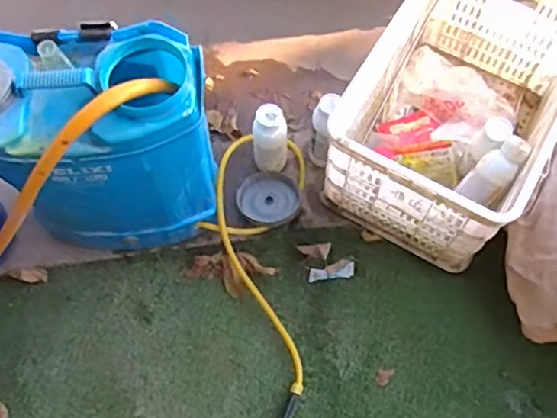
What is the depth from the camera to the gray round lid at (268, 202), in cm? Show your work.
Edges: (235, 199), (301, 199)
Real size across the line of sight ≈ 14.3 cm
Size in pixels = 301 − 235 = 66 px
Focal length ≈ 590 px
Distance = focal length × real size ÷ size in pixels = 590 × 14.3 ÷ 66 = 127.8 cm
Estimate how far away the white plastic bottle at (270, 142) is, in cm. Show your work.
Edges: (269, 102), (269, 171)
Real size across the line of sight ≈ 14.5 cm
Size in pixels = 171 − 102 = 69 px
Distance = focal length × real size ÷ size in pixels = 590 × 14.5 ÷ 69 = 124.0 cm
